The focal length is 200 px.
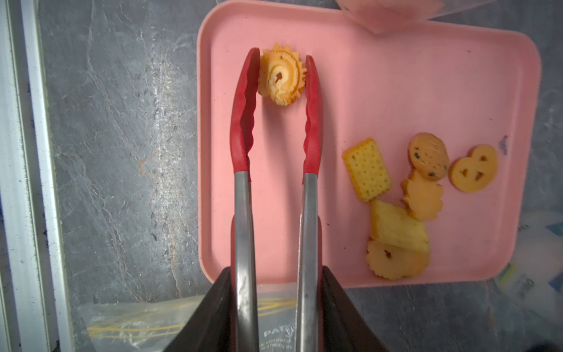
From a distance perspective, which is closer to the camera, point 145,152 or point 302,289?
point 302,289

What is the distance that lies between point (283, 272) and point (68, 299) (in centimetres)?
18.4

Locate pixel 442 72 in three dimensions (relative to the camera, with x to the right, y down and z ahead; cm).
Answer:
(15.4, -8.5, 18.3)

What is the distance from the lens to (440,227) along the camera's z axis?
19.9 centimetres

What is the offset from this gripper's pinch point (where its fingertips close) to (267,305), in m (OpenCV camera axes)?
(-0.008, 0.056, 0.071)

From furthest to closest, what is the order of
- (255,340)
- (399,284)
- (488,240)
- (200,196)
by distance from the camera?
(488,240), (399,284), (200,196), (255,340)

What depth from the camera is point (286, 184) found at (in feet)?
0.582

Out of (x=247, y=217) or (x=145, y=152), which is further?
(x=145, y=152)

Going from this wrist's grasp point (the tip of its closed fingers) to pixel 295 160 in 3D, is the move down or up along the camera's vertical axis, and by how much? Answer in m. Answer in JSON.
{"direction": "up", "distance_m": 0.059}

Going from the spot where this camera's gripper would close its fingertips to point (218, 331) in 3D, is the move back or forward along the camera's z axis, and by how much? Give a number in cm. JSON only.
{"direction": "back", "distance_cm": 2.5}

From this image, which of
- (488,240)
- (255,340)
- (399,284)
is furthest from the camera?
(488,240)

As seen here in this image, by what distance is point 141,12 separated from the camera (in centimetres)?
15.3

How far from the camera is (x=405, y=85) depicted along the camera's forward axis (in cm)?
18.0

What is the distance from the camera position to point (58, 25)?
14.8 cm

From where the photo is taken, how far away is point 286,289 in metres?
0.175

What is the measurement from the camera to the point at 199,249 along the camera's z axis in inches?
6.37

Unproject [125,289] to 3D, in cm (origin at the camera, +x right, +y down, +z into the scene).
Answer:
(-13.3, 9.7, 17.2)

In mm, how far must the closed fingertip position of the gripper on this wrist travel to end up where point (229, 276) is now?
24

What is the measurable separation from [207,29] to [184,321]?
22.4 cm

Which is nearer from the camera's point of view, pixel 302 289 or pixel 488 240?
pixel 302 289

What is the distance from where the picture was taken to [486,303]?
22.0cm

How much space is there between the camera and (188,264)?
17.7 cm

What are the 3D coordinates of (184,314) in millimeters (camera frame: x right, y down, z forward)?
(-81, 116, 171)

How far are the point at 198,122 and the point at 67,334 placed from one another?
0.208m

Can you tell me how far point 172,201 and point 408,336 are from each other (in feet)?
0.902

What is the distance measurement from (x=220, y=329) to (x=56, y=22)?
227mm

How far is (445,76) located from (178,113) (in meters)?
0.243
